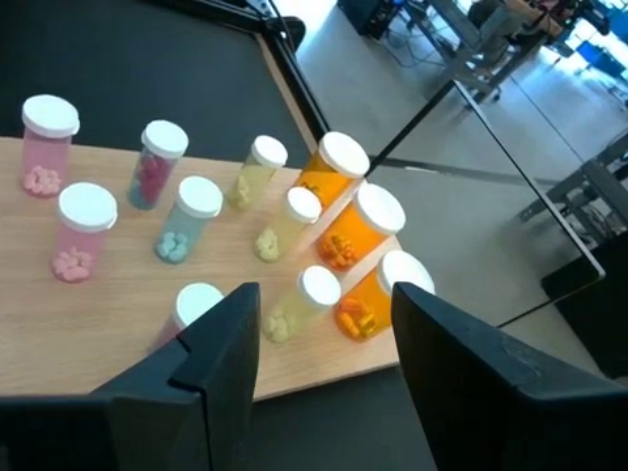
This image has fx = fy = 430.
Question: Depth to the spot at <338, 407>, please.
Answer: Approximately 314 mm.

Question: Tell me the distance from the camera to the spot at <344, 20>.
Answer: 2995 mm.

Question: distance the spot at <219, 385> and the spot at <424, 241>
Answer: roughly 1868 mm

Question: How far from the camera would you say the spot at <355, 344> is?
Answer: 320 mm or so.

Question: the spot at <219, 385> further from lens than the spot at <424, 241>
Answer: no

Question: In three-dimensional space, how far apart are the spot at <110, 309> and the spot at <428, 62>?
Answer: Looks like 3489 mm.

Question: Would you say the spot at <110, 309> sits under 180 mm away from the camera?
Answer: no

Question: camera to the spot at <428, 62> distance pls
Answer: Its depth is about 3289 mm.

